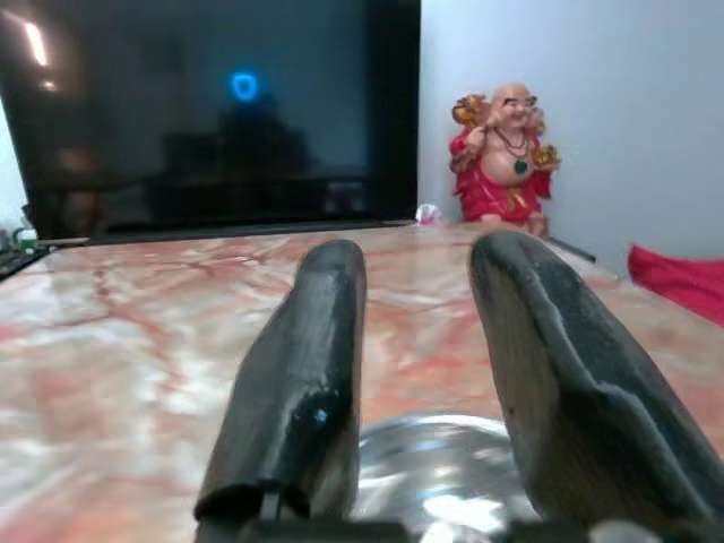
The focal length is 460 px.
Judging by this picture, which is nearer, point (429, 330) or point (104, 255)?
point (429, 330)

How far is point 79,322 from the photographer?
1.634 ft

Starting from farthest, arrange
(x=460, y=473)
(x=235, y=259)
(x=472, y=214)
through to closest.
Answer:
(x=472, y=214), (x=235, y=259), (x=460, y=473)

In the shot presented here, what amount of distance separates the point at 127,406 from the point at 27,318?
269mm

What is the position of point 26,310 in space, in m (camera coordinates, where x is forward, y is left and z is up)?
(0.539, 0.402, -0.053)

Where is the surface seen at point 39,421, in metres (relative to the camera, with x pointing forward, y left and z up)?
(0.333, 0.239, -0.114)

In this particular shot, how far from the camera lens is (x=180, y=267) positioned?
0.69 meters

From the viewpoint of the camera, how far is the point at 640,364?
62 mm

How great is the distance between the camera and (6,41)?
3.229ft

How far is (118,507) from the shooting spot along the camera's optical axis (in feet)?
0.84

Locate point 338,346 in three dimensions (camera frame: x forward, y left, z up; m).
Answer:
(0.065, 0.004, -0.012)

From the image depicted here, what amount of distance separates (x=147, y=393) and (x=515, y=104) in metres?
1.16

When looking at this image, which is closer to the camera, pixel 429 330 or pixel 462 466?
pixel 462 466

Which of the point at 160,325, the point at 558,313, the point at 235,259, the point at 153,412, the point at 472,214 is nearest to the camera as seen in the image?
the point at 558,313

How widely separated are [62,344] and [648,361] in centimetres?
51.8

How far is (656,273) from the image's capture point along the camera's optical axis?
2.771ft

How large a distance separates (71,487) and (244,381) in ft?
0.92

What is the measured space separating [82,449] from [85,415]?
43 millimetres

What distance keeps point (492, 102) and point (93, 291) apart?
108.0cm

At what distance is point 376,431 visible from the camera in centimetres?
24.9

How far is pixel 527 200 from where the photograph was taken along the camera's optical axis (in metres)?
1.28

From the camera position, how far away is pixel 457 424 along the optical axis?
25.4cm

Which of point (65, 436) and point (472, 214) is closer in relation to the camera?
point (65, 436)
